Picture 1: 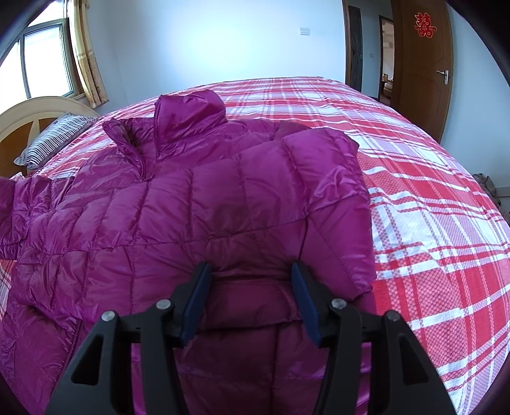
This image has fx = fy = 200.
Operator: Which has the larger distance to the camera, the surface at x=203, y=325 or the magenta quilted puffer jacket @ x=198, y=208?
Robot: The magenta quilted puffer jacket @ x=198, y=208
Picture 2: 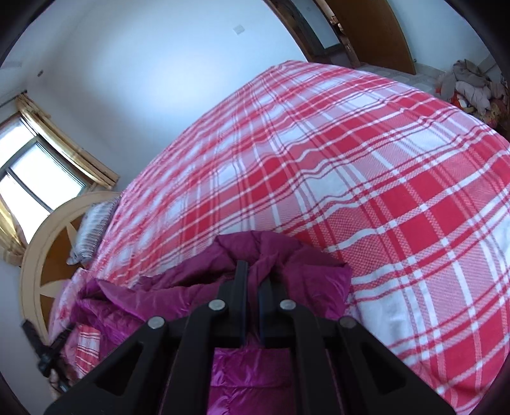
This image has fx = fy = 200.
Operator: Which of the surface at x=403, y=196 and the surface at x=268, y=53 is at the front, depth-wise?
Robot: The surface at x=403, y=196
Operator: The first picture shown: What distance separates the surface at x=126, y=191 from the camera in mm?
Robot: Around 173 millimeters
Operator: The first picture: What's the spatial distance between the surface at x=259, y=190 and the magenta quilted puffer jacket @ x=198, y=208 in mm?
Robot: Around 48 millimeters
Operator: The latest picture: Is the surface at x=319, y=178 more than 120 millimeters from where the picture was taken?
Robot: Yes
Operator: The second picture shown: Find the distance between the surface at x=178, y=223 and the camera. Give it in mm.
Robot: Around 438 millimeters
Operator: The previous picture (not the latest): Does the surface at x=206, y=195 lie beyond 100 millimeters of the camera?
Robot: Yes
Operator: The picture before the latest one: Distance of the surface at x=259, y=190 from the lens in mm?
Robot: Around 143 millimeters
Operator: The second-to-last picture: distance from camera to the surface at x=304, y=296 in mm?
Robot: Around 85 millimeters
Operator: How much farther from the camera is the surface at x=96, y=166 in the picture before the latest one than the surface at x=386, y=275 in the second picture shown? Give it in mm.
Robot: 88 millimeters
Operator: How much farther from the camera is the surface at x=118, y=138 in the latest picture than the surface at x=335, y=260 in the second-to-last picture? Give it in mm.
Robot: 1745 millimeters
